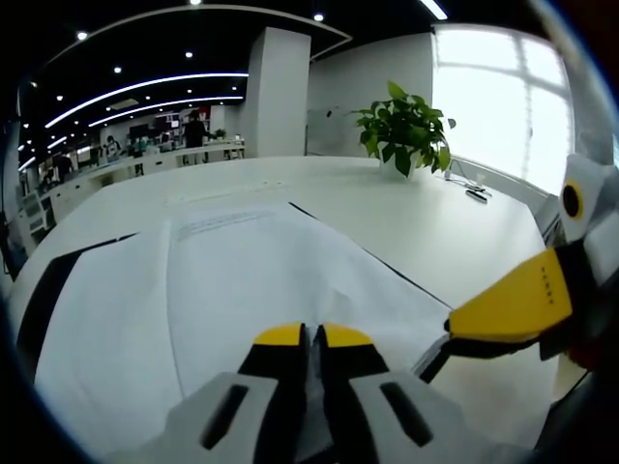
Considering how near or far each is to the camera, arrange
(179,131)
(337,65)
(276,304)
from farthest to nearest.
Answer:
1. (179,131)
2. (337,65)
3. (276,304)

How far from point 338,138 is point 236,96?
14.745 feet

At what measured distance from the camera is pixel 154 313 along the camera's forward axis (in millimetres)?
107

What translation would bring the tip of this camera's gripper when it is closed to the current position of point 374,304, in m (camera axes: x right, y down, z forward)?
(0.041, -0.007, 0.017)

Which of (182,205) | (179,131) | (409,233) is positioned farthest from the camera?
(179,131)

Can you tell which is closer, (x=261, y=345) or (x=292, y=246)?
(x=261, y=345)

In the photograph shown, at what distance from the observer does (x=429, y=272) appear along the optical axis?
191 millimetres

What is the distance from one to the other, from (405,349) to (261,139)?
108.94 inches

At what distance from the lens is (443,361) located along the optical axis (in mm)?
97

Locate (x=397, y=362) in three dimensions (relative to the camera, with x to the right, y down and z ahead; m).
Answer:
(0.048, 0.074, 0.090)

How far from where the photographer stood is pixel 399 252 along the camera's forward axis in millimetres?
224

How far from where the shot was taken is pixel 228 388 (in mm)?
49

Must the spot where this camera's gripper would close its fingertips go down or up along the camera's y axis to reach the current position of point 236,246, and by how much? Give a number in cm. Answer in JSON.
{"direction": "up", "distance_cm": 4.3}

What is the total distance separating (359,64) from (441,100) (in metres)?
1.52

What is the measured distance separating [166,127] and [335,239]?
5174mm

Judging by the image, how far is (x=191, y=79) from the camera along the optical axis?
3596 millimetres

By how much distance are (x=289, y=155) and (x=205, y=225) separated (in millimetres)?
2779

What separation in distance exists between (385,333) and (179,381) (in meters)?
0.12

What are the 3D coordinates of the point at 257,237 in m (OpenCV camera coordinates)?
(-0.057, 0.006, 0.210)

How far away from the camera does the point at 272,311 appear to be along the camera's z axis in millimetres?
125

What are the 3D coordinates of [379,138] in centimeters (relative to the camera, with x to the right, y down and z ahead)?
(23.1, -31.6, 61.5)

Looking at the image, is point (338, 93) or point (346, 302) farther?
point (338, 93)

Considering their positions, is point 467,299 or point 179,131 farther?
point 179,131

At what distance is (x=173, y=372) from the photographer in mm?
73

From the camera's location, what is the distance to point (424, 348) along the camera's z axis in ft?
0.32

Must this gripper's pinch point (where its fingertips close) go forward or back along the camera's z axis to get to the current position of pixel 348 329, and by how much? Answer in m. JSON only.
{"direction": "back", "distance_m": 0.018}

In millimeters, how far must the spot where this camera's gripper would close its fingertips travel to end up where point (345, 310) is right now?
23
